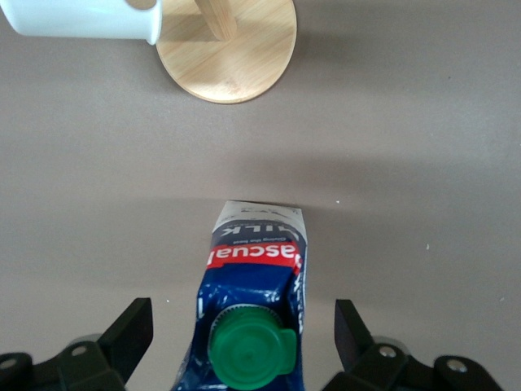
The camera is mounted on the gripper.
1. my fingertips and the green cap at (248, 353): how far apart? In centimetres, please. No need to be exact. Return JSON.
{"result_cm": 4}
